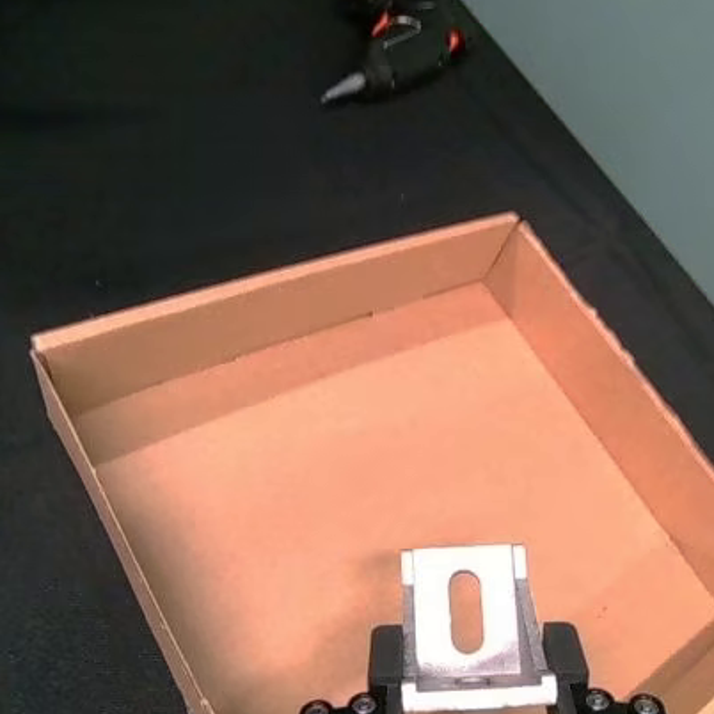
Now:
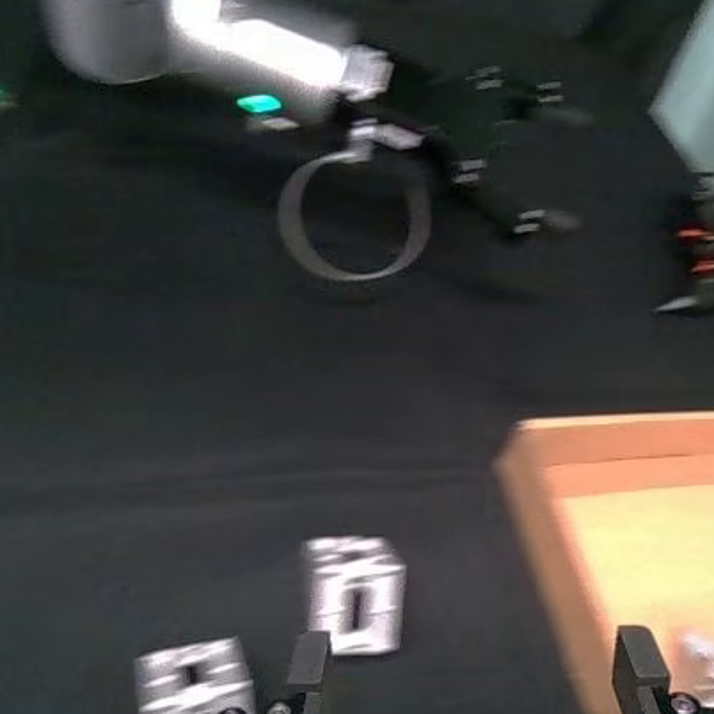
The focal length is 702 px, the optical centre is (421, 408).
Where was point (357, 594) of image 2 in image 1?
out of view
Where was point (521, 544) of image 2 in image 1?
[93, 543]
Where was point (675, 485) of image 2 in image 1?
[362, 363]
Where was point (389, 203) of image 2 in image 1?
out of view
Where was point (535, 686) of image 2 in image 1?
out of view
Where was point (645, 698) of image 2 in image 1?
on the gripper
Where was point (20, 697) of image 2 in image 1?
out of view
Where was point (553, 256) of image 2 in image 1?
[144, 41]
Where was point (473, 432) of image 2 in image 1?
out of view
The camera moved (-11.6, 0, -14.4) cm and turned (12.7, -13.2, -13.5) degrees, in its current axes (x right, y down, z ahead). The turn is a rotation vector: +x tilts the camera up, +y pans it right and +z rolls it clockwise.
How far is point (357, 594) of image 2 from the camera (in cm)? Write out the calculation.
Same point in image 1: out of view, so can't triangulate
Estimated depth ~ 30.1 cm
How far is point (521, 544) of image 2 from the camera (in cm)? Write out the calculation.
Same point in image 1: (93, 543)
Lens distortion: small
Without the rotation = (93, 543) rotated by (-12.7, 13.2, 13.5) degrees = (222, 633)
Parallax in x = 222 - 521 = -299 px
Pixels from centre = 222 - 421 = -199 px
Depth = (focal length * move right - pixels from centre * move ahead) / parallax = (702 * (-11.6) - (-199) * (-14.4)) / (-299) = (-8143.2 - 2865.6) / (-299) = -11008.8 / (-299) = 36.8 cm
